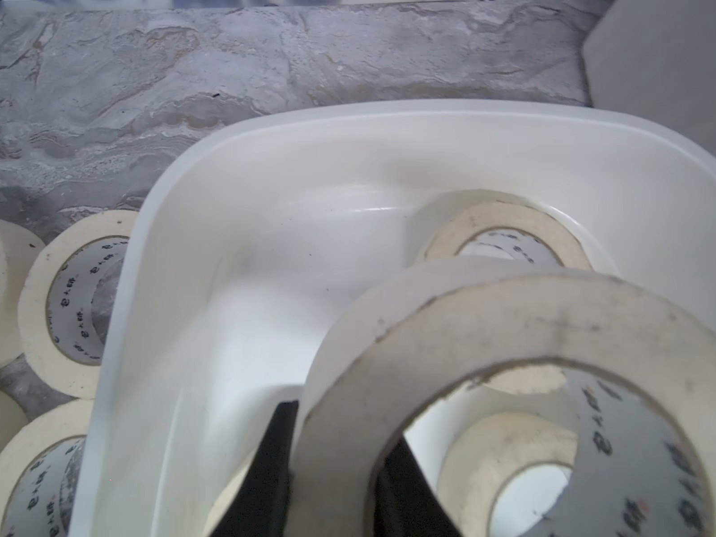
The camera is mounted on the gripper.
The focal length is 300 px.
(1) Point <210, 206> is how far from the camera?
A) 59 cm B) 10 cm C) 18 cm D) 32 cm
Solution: C
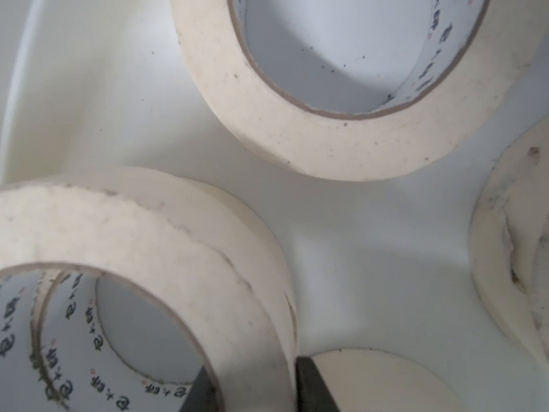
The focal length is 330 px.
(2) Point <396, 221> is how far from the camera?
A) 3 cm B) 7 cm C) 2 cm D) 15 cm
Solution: D
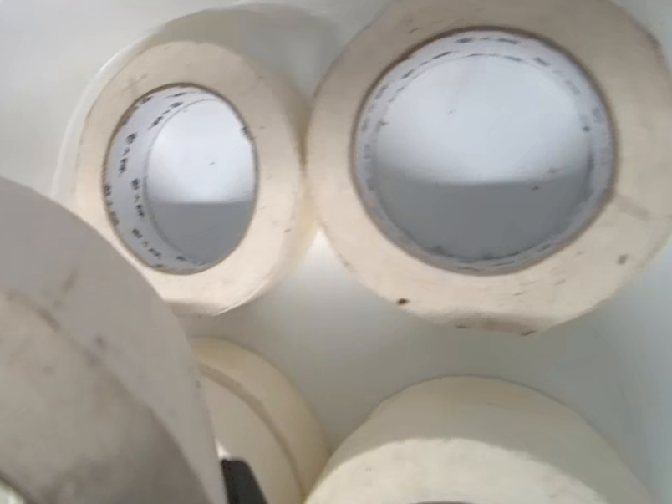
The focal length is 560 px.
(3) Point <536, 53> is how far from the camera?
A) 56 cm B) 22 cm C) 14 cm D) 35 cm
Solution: B
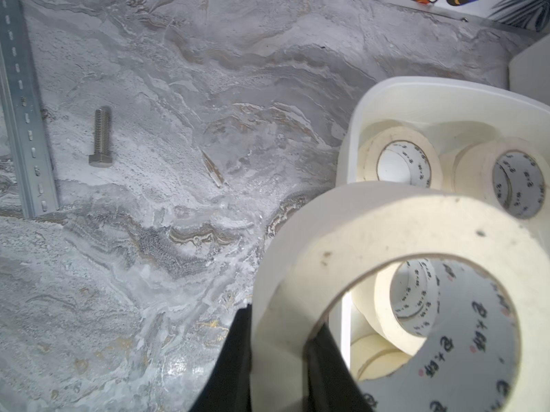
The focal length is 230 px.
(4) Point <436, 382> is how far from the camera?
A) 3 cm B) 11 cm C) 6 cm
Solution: B
